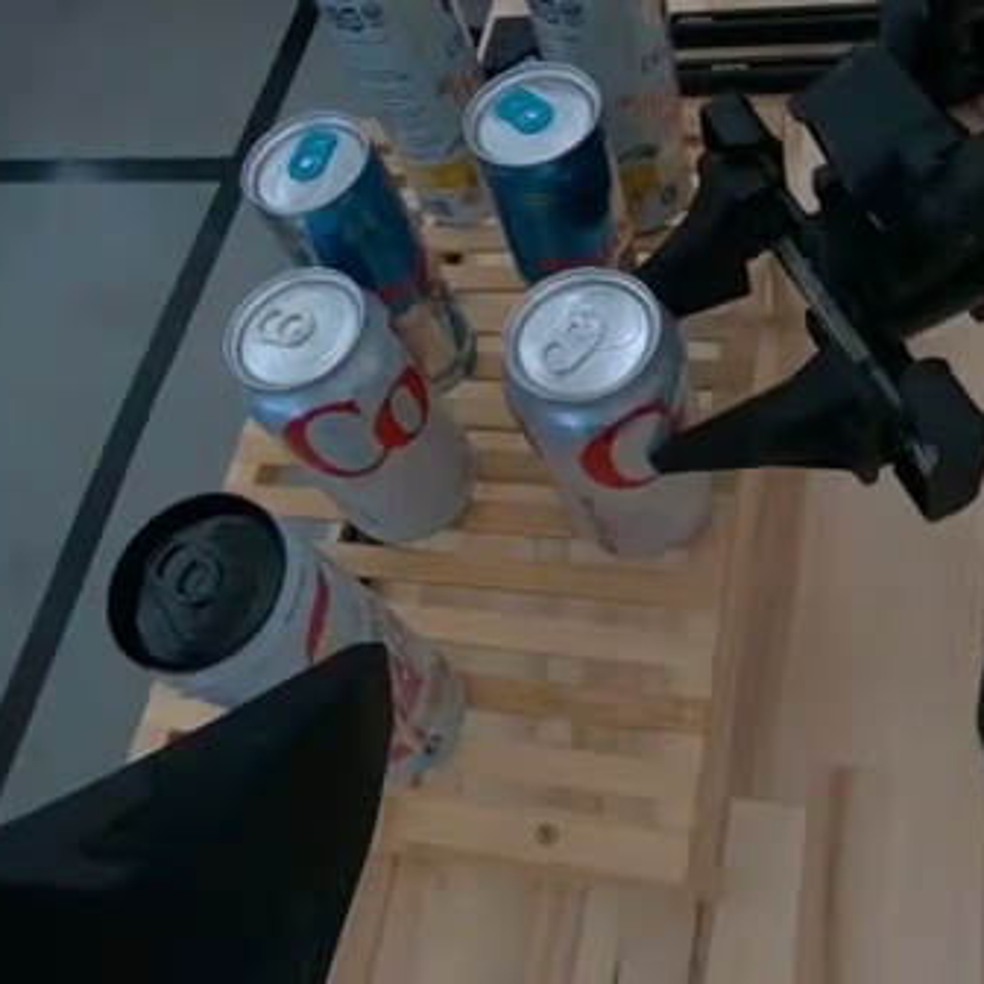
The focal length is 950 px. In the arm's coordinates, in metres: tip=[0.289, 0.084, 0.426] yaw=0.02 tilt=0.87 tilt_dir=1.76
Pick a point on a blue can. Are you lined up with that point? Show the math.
Blue can: at (537, 121)
Spot straight below the gripper: (818, 977)
Error right in the picture ~ -0.066 m
Error up in the picture ~ 0.262 m
Picture right, in the arm's axes = (cos(yaw), sin(yaw)) = (cos(0.02), sin(0.02)) = (1.000, 0.020)
Picture up, in the arm's axes = (-sin(yaw), cos(yaw)) = (-0.020, 1.000)
Move = error right * picture right + error up * picture up = -0.066 * (1.000, 0.020) + 0.262 * (-0.020, 1.000) = (-0.071, 0.261) m
New position = tip + move = (0.289, 0.084) + (-0.071, 0.261) = (0.218, 0.345) m
Distance to move = sqrt((-0.071)**2 + 0.261**2) = 0.270 m
Lined up (within 0.02 m)? 0.270 >= 0.02, so no
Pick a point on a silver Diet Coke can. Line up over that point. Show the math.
Silver Diet Coke can: at (238, 610)
Spot straight below the gripper: (818, 977)
Error right in the picture ~ -0.140 m
Error up in the picture ~ 0.072 m
Picture right, in the arm's axes = (cos(yaw), sin(yaw)) = (cos(0.02), sin(0.02)) = (1.000, 0.020)
Picture up, in the arm's axes = (-sin(yaw), cos(yaw)) = (-0.020, 1.000)
Move = error right * picture right + error up * picture up = -0.140 * (1.000, 0.020) + 0.072 * (-0.020, 1.000) = (-0.141, 0.069) m
New position = tip + move = (0.289, 0.084) + (-0.141, 0.069) = (0.148, 0.153) m
Distance to move = sqrt((-0.141)**2 + 0.069**2) = 0.157 m
Lined up before the move (within 0.02 m)? 0.157 >= 0.02, so no
